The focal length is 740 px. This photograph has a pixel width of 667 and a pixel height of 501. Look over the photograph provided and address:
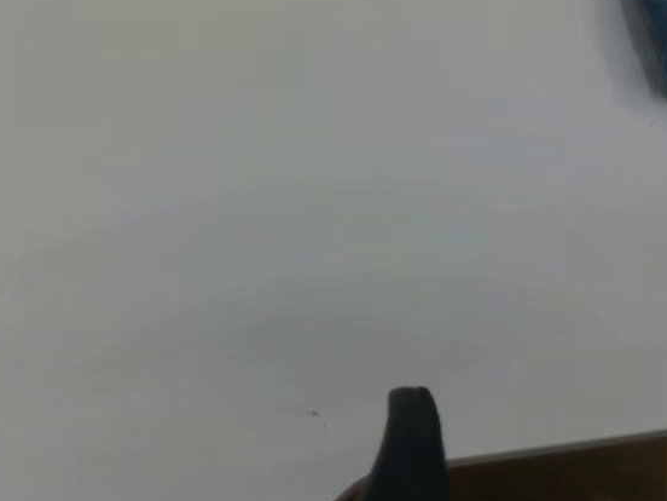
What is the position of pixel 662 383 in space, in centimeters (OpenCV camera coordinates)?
(18.4, 7.4, 41.3)

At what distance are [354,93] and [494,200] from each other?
0.428 ft

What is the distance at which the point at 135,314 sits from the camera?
17.40 inches

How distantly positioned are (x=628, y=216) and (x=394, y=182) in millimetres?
151

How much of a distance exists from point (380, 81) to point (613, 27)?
0.183 meters

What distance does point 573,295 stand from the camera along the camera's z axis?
0.444 m

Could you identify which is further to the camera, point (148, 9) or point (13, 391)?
point (148, 9)

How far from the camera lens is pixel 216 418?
1.332ft

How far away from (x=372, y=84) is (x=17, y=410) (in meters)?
0.316

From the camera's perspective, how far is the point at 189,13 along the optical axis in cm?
57.0

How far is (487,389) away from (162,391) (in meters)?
0.182

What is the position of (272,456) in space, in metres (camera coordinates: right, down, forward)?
(-0.033, 0.110, 0.394)

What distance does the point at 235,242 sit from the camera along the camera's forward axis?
0.469 metres

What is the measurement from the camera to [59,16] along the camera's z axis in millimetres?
568

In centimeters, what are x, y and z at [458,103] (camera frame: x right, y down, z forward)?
(8.9, -10.4, 52.8)

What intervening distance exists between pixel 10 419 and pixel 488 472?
0.868 ft

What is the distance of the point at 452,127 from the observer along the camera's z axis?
0.519 metres

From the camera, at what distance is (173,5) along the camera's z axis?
57.5 centimetres

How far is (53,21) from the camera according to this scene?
1.857 ft

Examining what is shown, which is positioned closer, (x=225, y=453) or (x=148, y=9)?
(x=225, y=453)
